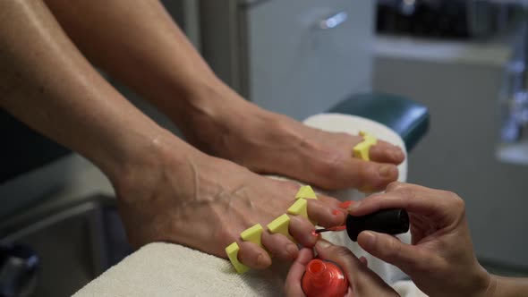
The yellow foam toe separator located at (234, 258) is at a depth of 76.6 cm.
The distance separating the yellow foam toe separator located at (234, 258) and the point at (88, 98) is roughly 19.5 cm.
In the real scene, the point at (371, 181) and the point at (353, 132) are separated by 10.6 cm, point to point.
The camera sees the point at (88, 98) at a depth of 85.0 cm.
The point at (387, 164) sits 91.3 cm from the camera.
